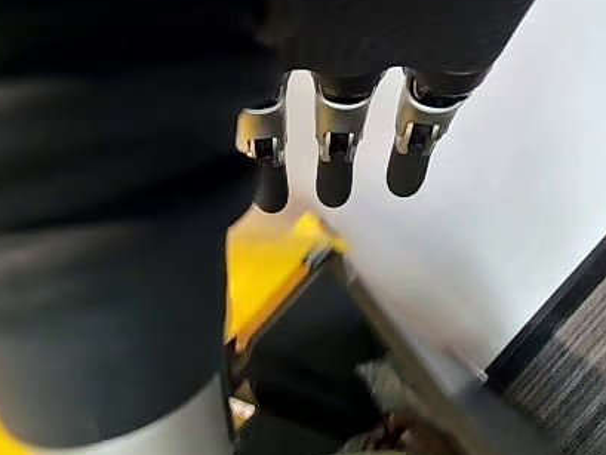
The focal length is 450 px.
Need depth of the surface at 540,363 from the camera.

58.9 cm.

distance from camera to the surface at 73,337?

5.6 cm.

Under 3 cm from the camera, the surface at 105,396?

Nope.

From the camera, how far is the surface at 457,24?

7.2 cm.

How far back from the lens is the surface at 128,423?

6.4 cm.

